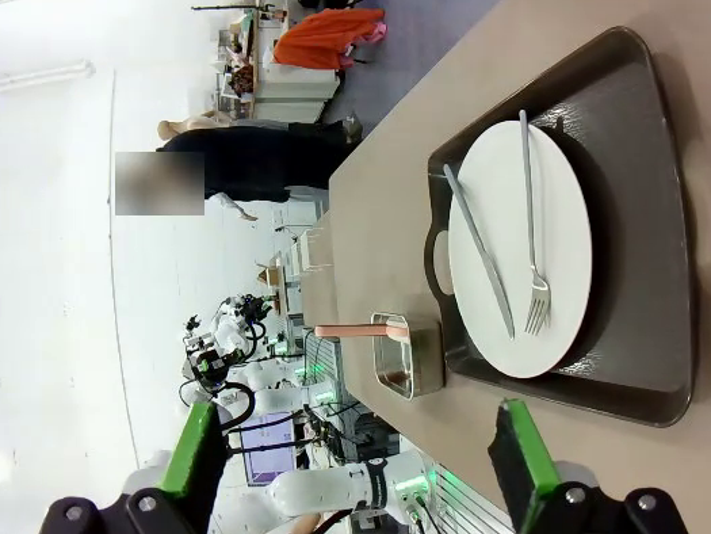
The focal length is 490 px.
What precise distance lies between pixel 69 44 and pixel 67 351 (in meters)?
2.657

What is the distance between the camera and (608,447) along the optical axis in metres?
0.374

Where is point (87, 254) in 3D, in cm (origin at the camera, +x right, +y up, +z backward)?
(-224.5, 12.1, -369.8)

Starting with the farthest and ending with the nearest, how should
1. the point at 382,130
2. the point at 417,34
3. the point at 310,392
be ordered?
the point at 417,34
the point at 310,392
the point at 382,130

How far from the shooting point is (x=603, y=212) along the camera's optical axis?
375 millimetres

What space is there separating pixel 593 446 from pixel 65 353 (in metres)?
4.221

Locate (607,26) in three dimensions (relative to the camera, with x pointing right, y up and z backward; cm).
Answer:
(20.8, 20.3, -33.9)

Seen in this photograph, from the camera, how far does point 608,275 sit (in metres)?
0.372

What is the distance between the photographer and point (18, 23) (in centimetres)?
316.0

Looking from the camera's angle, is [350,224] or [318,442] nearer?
[350,224]

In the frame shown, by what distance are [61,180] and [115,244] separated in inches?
29.96

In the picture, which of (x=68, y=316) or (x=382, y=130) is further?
(x=68, y=316)

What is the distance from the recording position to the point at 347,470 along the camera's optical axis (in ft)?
3.642

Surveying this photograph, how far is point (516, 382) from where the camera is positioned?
496 mm

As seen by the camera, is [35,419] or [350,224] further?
[35,419]

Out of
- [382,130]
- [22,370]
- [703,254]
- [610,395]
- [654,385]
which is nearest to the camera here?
[703,254]

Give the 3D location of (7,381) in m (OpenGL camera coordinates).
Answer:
(-3.035, -0.963, -3.435)

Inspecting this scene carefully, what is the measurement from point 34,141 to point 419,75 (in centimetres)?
329.0

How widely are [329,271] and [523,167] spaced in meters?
1.783

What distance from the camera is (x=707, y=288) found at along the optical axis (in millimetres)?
275

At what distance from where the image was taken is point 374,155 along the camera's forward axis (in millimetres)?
962

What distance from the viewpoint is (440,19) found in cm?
233.6

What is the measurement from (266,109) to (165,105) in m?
0.909
